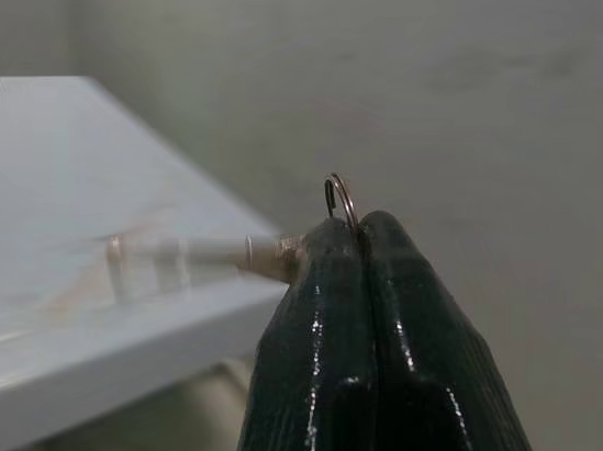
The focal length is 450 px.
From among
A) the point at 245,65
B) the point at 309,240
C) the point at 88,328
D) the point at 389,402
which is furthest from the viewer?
the point at 245,65

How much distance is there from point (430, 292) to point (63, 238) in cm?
31.5

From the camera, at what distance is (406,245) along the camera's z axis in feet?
0.27

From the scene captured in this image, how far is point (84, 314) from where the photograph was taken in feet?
0.82

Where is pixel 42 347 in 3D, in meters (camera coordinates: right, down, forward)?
(-0.130, 0.061, 0.229)

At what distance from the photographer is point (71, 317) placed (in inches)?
9.78

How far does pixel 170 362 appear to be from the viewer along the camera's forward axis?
10.03 inches

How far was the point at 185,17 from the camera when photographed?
0.92m

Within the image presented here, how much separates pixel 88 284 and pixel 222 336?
0.285ft

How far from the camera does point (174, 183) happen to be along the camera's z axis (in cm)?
42.4

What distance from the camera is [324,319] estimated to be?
0.06 m

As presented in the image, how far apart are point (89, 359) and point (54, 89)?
2.556 feet

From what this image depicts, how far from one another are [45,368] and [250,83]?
0.69 m

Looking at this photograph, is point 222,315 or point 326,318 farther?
point 222,315

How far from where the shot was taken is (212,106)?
2.976ft

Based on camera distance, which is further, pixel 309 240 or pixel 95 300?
pixel 95 300

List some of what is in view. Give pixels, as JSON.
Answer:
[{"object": "pale key", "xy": [182, 251]}, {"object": "thin metal key ring", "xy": [341, 193]}]

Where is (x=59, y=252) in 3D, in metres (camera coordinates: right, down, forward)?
(-0.162, 0.018, 0.304)
